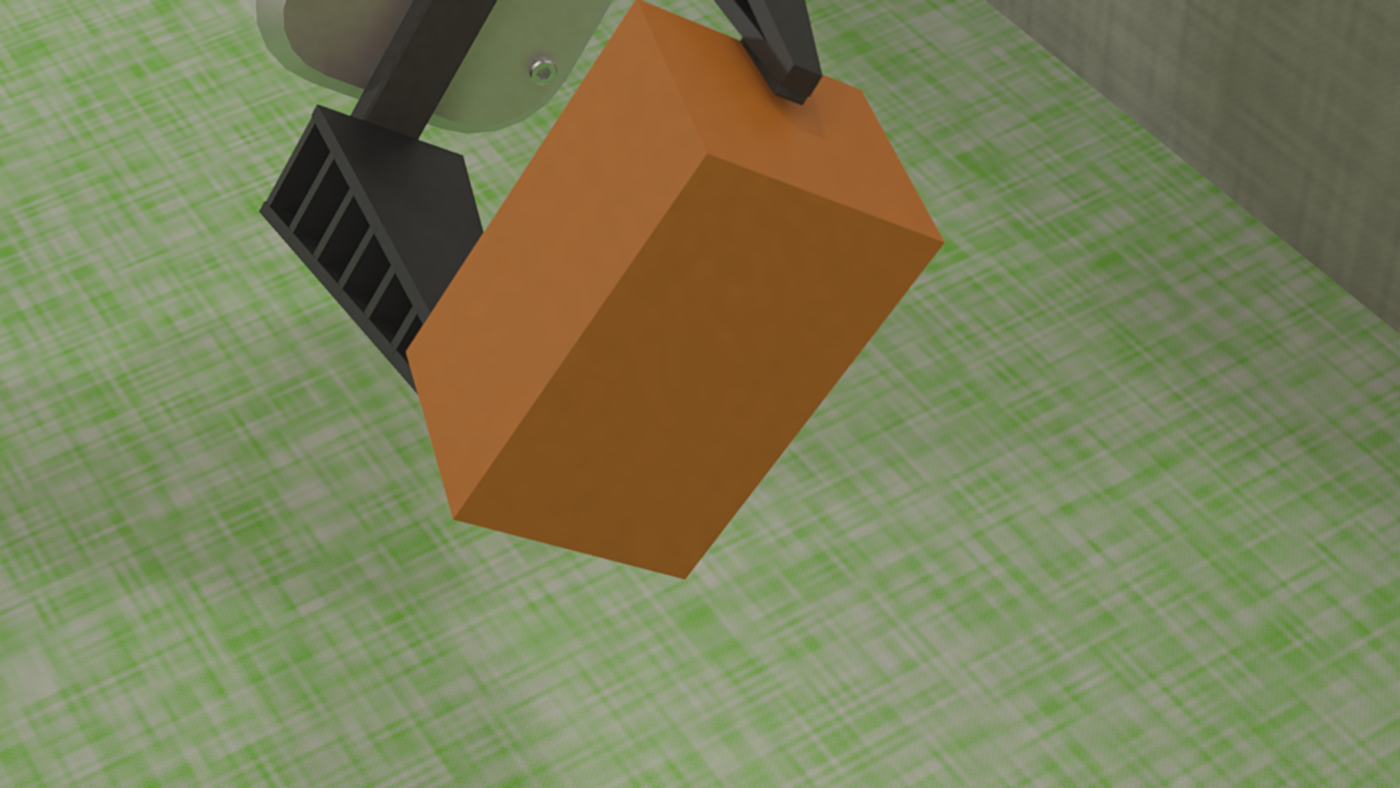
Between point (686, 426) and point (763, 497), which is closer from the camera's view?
point (686, 426)

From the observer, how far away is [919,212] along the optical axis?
32.1cm

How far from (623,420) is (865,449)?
275 mm

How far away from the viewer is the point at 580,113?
12.88 inches

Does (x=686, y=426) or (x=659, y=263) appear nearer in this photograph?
(x=659, y=263)

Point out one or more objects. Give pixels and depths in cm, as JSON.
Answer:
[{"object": "block", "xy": [664, 299], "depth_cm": 31.2}]

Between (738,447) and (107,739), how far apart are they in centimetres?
25.5

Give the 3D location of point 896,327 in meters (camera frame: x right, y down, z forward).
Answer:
(0.050, -0.017, 0.624)

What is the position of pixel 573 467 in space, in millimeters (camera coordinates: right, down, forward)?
(-17, 10, 327)

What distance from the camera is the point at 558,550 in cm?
57.4

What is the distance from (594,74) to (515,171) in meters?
0.349

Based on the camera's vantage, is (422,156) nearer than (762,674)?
Yes

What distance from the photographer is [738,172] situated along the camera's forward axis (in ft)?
0.988

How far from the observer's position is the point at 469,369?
1.098ft

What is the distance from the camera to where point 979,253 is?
644 mm

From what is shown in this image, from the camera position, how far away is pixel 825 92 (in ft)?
1.098

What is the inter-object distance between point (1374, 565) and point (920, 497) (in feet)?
0.344

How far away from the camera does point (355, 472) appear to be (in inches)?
23.39
